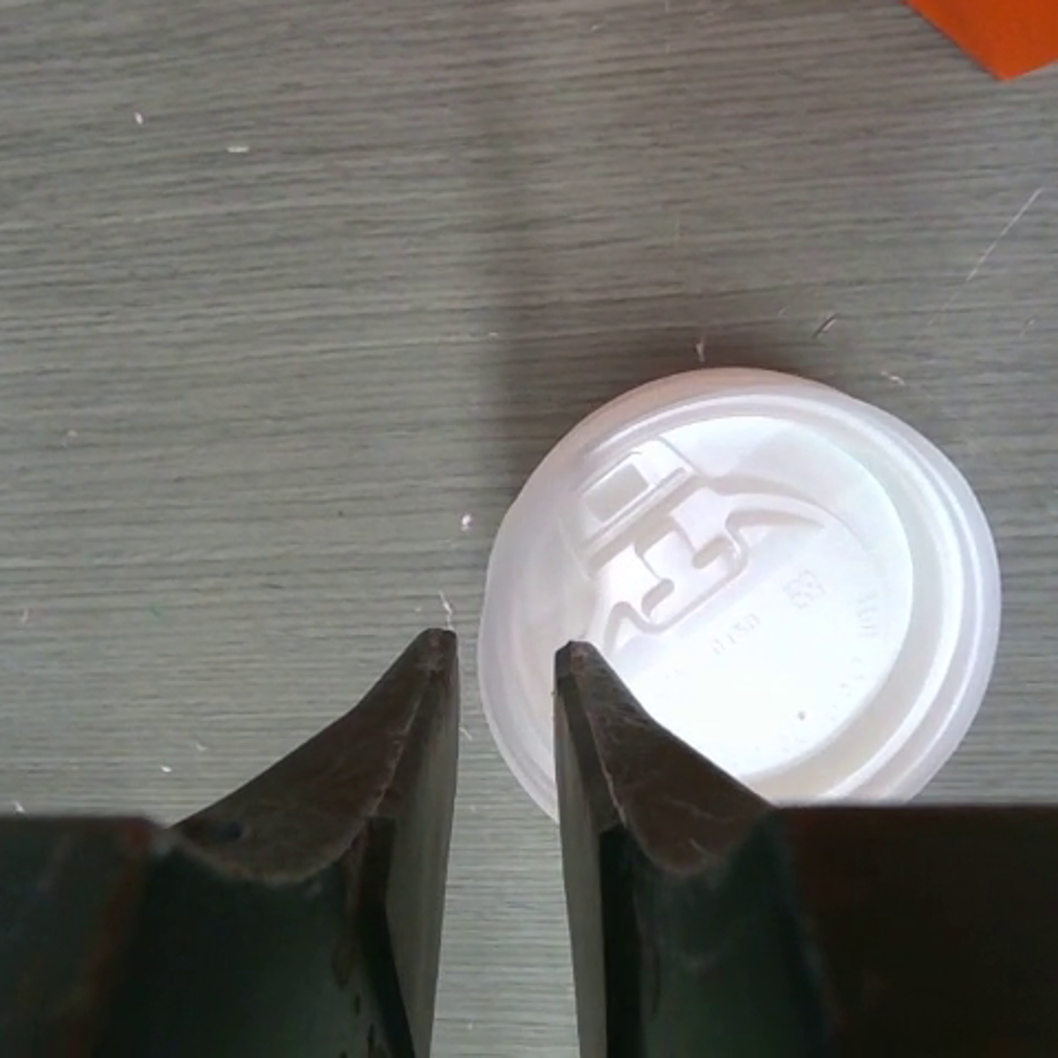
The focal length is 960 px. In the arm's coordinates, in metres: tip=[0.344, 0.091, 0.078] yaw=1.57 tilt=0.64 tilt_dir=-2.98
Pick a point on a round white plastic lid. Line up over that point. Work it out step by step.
Round white plastic lid: pixel (743, 538)
Where the gripper would land: (525, 595)
Offset right in the image ≈ 0.040 m
Offset up in the image ≈ 0.012 m
Image right, in the arm's axes = (cos(yaw), sin(yaw)) = (cos(1.57), sin(1.57)) = (0.001, 1.000)
Image up, in the arm's axes = (-sin(yaw), cos(yaw)) = (-1.000, 0.001)
Move = offset right × image right + offset up × image up = 0.040 × (0.001, 1.000) + 0.012 × (-1.000, 0.001) = (-0.012, 0.040) m
Target = tip + move = (0.344, 0.091) + (-0.012, 0.040) = (0.332, 0.131) m
Length of the move = √((-0.012)² + 0.040²) = 0.042 m
Already lined up (within 0.02 m)? 0.042 ≥ 0.02, so no
